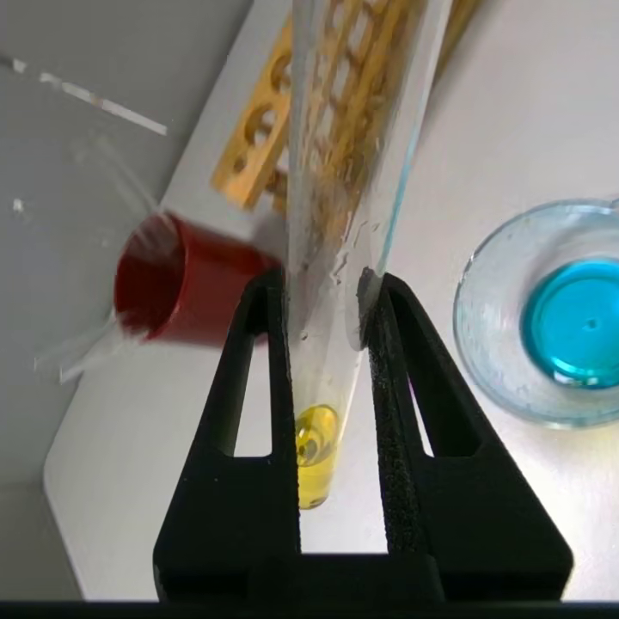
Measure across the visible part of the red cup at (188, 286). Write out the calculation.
True size ≈ 7.1 cm
Edges: (168, 341), (211, 230)
Size in the image = sqrt((211 - 168)^2 + (341 - 230)^2) = 119 px
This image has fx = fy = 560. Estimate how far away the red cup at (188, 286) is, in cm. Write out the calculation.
Distance = focal length * true size / size in the image = 560 * 7.1 / 119 = 33.4 cm
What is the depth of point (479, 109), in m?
0.300
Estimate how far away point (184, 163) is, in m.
0.502
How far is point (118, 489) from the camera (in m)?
0.497
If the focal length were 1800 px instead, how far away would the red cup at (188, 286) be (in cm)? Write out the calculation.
Distance = focal length * true size / size in the image = 1800 * 7.1 / 119 = 107.4 cm
